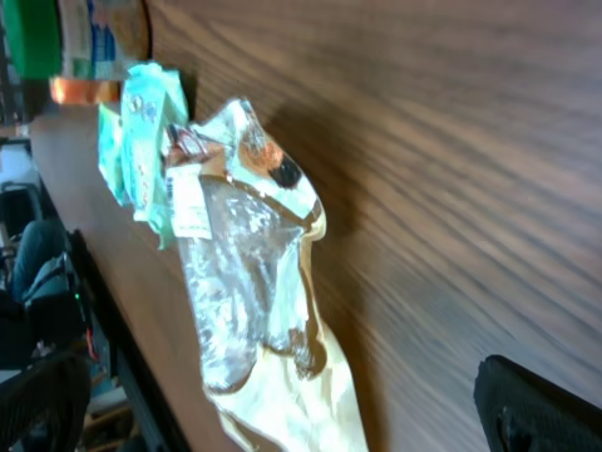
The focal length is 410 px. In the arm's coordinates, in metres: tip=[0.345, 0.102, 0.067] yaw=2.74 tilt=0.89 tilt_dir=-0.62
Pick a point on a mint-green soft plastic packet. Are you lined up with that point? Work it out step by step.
Mint-green soft plastic packet: at (154, 102)
Spot straight below the gripper: (454, 288)
Error right in the picture: about -0.209 m
Error up in the picture: about 0.067 m
Picture right, in the arm's axes = (cos(yaw), sin(yaw)) = (cos(2.74), sin(2.74)) = (-0.920, 0.391)
Picture up, in the arm's axes = (-sin(yaw), cos(yaw)) = (-0.391, -0.920)
Move = error right * picture right + error up * picture up = -0.209 * (-0.920, 0.391) + 0.067 * (-0.391, -0.920) = (0.166, -0.143) m
Target = tip + move = (0.345, 0.102) + (0.166, -0.143) = (0.511, -0.041) m
Length of the move = sqrt(0.166^2 + (-0.143)^2) = 0.219 m
Lined up (within 0.02 m)? 0.219 >= 0.02, so no
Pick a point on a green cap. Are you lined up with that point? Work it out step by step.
Green cap: at (38, 44)
Spot straight below the gripper: (454, 288)
Error right in the picture: about -0.253 m
Error up in the picture: about 0.102 m
Picture right, in the arm's axes = (cos(yaw), sin(yaw)) = (cos(2.74), sin(2.74)) = (-0.920, 0.391)
Picture up, in the arm's axes = (-sin(yaw), cos(yaw)) = (-0.391, -0.920)
Move = error right * picture right + error up * picture up = -0.253 * (-0.920, 0.391) + 0.102 * (-0.391, -0.920) = (0.193, -0.193) m
Target = tip + move = (0.345, 0.102) + (0.193, -0.193) = (0.538, -0.091) m
Length of the move = sqrt(0.193^2 + (-0.193)^2) = 0.273 m
Lined up (within 0.02 m)? 0.273 >= 0.02, so no
